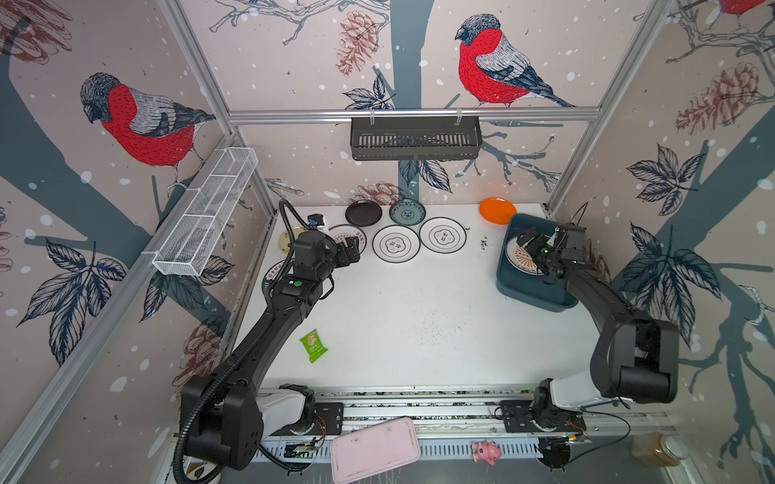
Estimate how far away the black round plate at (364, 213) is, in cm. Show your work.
Edges: (345, 213), (382, 213)
Physical span ≈ 14.9 cm
Apparent span = 382 - 345 = 37 px
Focal length ≈ 290 px
Depth = focal length * physical span / apparent span = 290 * 14.9 / 37 = 116.8 cm
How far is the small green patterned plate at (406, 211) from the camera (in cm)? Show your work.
Edges: (390, 217), (422, 205)
Physical span ≈ 14.4 cm
Apparent span = sqrt((422 - 390)^2 + (217 - 205)^2) = 34 px
Depth = focal length * physical span / apparent span = 290 * 14.4 / 34 = 122.8 cm
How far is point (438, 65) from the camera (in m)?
0.868
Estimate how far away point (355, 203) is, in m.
1.213
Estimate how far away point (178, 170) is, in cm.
76.9
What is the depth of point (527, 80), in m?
0.892
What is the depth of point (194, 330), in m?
0.817
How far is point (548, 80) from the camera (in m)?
0.883
